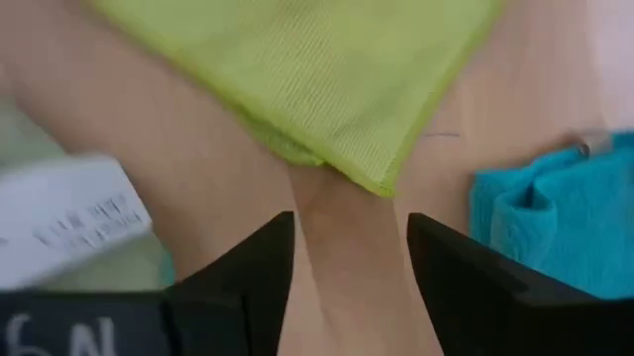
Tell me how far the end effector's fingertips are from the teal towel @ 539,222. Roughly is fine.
Approximately 0.10 m.
